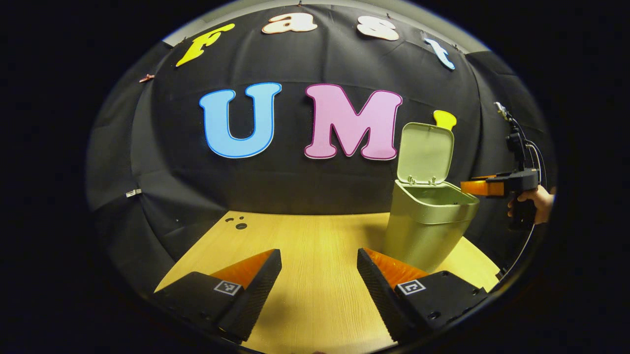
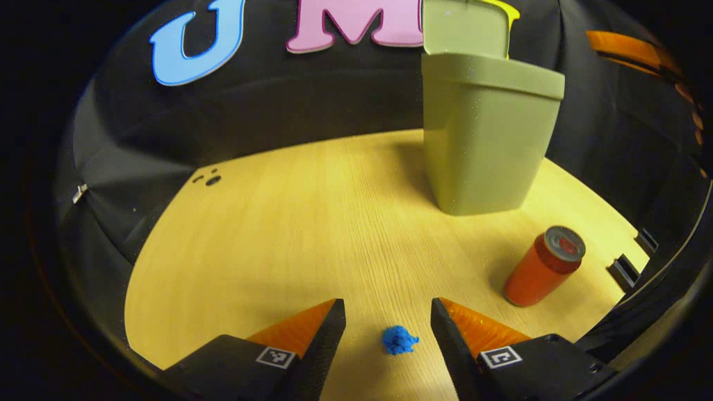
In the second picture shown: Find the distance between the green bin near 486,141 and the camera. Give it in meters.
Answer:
0.248 metres
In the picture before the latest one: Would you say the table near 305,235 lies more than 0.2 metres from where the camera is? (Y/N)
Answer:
Y
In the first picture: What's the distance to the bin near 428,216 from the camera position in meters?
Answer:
0.239 metres
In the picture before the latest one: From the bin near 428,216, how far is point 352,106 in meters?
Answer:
0.448 metres
